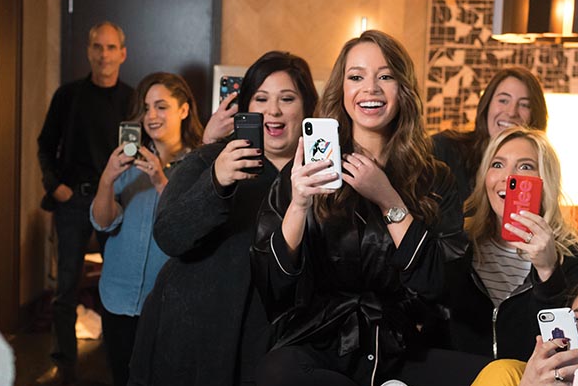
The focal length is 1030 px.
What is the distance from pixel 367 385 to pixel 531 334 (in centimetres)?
45

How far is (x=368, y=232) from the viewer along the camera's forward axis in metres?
2.76

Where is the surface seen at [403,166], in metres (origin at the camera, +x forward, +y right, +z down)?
(2.82, 0.31, -0.07)

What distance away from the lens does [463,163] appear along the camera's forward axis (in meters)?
3.72

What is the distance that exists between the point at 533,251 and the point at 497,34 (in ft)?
6.61

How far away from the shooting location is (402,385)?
278cm

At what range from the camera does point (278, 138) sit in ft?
9.59

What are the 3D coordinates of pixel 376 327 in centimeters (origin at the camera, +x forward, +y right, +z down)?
(278, 24, 36)

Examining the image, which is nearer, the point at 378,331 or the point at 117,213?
the point at 378,331

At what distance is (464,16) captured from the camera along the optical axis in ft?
22.1

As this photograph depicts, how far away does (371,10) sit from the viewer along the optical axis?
680 centimetres

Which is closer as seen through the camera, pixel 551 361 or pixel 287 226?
pixel 551 361

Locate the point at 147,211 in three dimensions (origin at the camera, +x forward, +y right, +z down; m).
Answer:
(3.48, -0.48, 0.06)

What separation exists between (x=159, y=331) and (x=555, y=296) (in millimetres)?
1046

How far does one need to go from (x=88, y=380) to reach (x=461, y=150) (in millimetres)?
2365

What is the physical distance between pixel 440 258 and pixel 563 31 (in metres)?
1.93

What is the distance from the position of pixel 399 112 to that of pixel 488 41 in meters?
4.09

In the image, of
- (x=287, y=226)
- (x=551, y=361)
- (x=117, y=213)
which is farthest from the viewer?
(x=117, y=213)

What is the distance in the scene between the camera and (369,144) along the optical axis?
2847 millimetres

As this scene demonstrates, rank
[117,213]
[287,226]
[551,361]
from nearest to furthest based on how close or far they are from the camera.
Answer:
[551,361] < [287,226] < [117,213]

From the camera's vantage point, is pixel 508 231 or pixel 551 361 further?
pixel 508 231

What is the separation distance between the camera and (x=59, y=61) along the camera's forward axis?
6.76 metres

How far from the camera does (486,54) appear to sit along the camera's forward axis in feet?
22.2
